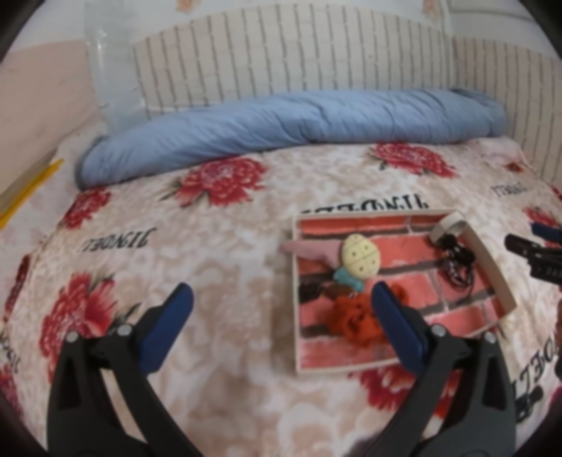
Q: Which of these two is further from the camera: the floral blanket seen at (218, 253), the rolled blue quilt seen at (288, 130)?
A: The rolled blue quilt is further away.
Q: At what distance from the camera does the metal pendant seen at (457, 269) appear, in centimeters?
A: Around 25.2 cm.
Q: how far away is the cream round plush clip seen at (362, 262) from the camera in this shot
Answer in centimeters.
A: I'd estimate 25.4 cm.
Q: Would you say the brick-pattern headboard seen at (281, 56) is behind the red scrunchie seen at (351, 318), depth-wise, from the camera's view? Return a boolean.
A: True
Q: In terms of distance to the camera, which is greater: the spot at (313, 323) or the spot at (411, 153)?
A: The spot at (411, 153), by depth.
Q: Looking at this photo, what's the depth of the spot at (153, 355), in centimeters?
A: Around 6.2 cm.
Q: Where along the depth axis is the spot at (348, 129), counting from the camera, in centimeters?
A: I'd estimate 62.6 cm.
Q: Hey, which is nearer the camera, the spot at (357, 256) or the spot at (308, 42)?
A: The spot at (357, 256) is in front.
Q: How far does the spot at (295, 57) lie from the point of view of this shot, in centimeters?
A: Close to 80.4 cm.
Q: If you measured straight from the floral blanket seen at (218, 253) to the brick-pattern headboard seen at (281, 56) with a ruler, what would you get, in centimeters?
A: 95.2 cm
